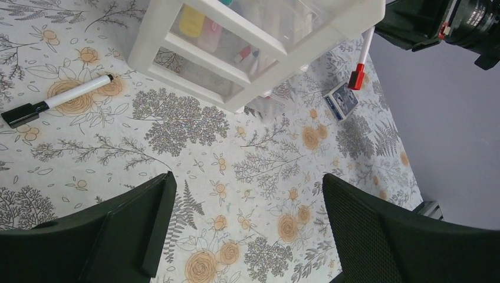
The approach-axis offset between the TCP and the marker at (23, 114) is 3.4 in.
Centering the tool tip on the marker at (23, 114) calls for a sideways translation of 8.1 in to the left.
